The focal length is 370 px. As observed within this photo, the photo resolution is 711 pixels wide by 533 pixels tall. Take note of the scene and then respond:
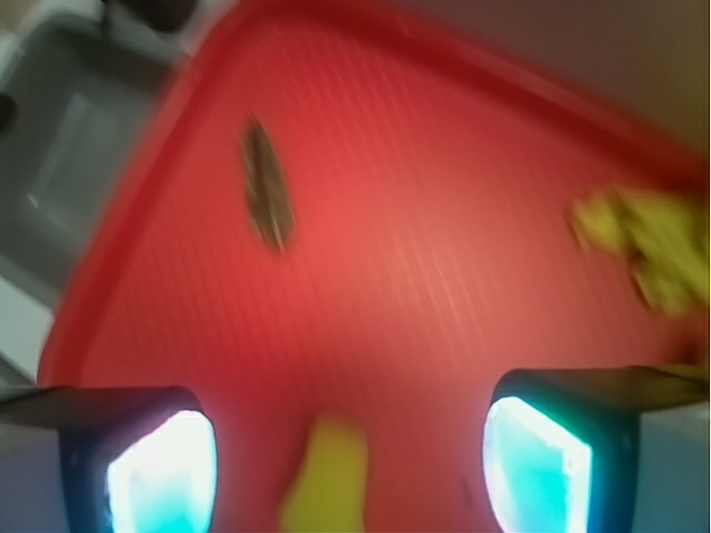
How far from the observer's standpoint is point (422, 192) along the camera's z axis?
20.9 cm

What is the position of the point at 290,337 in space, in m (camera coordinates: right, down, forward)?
(-0.026, 0.036, 0.205)

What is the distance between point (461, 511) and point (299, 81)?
0.261 metres

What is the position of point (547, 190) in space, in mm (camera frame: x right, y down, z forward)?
(120, -47, 204)

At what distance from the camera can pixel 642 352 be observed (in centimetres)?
19.1

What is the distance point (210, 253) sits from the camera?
0.211m

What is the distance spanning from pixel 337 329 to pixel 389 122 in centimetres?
12.4

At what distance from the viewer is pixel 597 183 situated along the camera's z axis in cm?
20.2

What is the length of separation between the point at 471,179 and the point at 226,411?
7.52 inches

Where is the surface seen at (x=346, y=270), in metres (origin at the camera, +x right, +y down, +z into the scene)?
(0.005, -0.001, 0.207)

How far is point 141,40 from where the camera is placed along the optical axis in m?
0.235

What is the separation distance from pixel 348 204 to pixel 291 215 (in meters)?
0.033

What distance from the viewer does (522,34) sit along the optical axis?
0.215 m

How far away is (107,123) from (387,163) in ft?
0.621

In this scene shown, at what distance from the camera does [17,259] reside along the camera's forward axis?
0.229 m

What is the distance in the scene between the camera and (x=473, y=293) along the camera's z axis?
0.202m

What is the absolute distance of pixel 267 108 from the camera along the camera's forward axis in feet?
0.713

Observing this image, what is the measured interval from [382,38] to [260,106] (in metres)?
0.084
